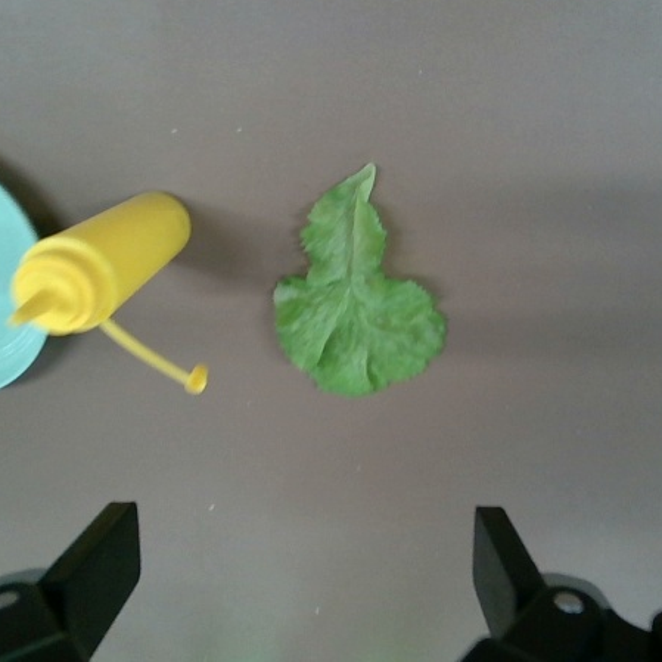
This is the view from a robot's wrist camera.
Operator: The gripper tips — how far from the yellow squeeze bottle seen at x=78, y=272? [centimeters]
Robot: approximately 16.7 cm
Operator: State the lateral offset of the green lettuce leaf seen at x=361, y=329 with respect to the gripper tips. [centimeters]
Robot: 2.2 cm right
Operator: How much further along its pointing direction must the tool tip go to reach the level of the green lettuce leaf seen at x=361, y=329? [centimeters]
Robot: approximately 25.8 cm
